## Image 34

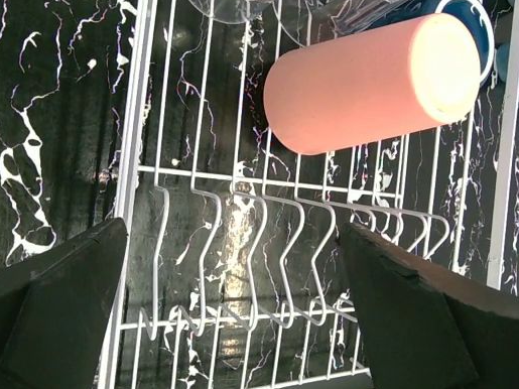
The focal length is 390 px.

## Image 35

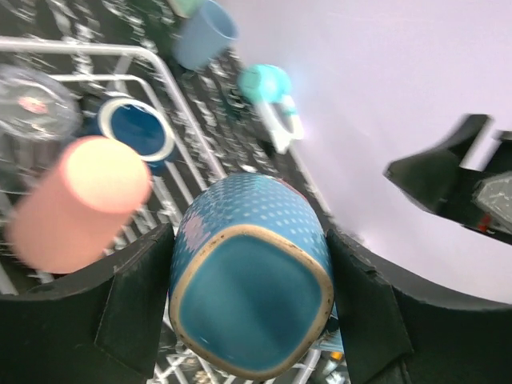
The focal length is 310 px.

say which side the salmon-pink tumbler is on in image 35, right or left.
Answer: left
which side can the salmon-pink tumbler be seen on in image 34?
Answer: right
